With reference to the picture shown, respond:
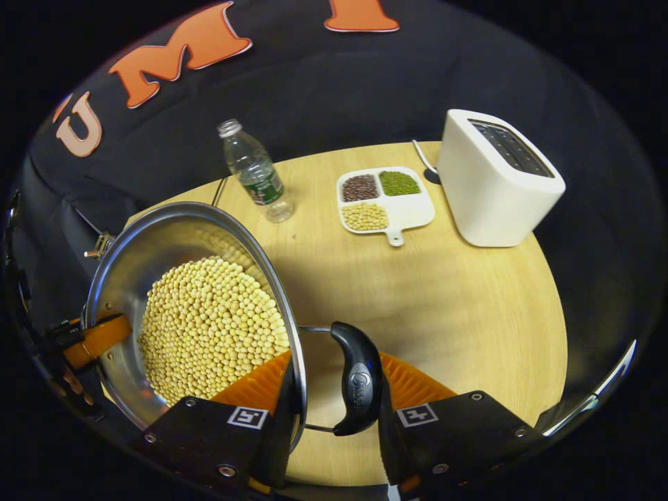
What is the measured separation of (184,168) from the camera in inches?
18.43

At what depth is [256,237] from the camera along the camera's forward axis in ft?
1.214

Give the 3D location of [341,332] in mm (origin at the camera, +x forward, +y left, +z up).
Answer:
(119, -4, -53)

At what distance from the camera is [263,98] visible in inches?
13.93

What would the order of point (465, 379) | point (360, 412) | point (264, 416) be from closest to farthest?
1. point (264, 416)
2. point (360, 412)
3. point (465, 379)

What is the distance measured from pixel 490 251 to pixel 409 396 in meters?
0.302

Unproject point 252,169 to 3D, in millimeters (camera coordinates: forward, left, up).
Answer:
(313, 127, 146)

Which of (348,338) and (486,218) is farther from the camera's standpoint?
(486,218)

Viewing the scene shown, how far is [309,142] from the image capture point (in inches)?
19.85

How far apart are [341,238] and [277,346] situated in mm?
219

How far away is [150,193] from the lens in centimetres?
49.3

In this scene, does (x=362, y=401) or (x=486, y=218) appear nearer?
(x=362, y=401)

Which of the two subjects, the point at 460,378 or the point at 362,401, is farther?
the point at 460,378

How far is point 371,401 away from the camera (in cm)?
8.9

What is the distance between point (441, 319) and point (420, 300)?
4.2 centimetres

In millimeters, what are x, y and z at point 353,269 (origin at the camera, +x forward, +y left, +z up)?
(308, -28, -30)

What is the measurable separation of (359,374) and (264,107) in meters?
0.543

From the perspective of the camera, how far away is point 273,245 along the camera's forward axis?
1.161 ft

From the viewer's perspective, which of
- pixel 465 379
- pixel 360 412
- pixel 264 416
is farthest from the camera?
pixel 465 379

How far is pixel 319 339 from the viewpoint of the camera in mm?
264

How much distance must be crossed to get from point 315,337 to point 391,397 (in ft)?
0.656

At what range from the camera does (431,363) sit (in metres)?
0.223

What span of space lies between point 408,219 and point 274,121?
0.395 m
